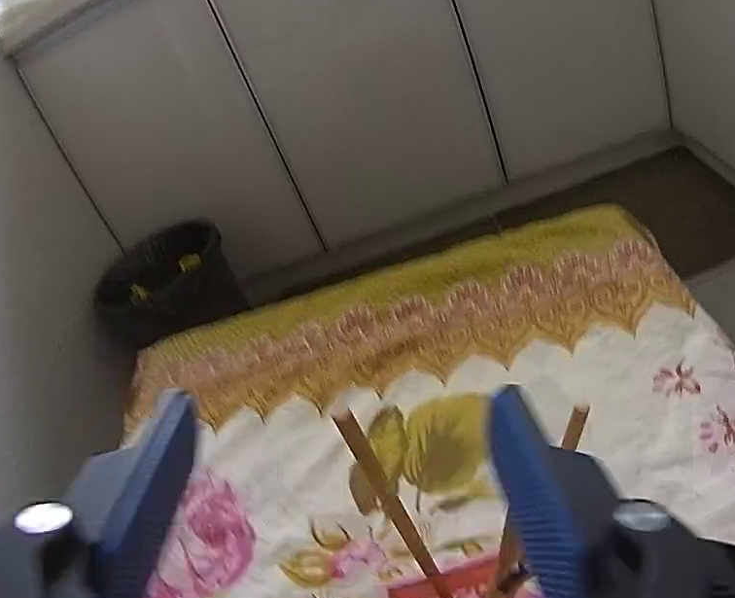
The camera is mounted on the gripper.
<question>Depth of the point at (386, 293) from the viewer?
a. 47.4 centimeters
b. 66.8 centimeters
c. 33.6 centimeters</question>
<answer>b</answer>
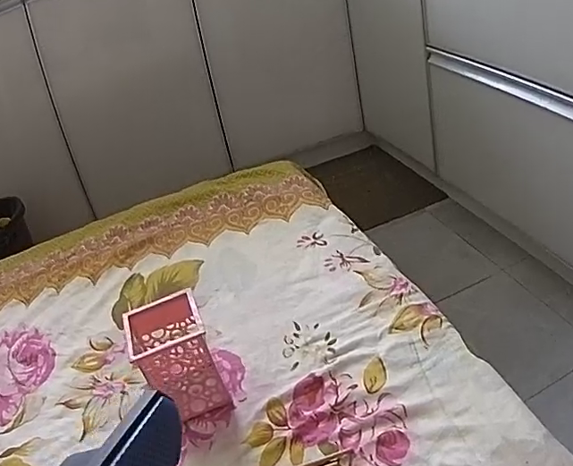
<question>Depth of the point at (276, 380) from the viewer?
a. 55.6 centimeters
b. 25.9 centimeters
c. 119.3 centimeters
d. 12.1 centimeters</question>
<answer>a</answer>
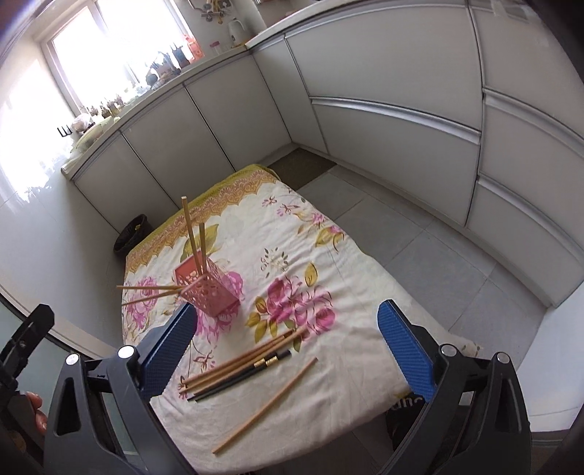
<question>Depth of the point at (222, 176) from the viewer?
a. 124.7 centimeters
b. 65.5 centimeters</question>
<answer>a</answer>
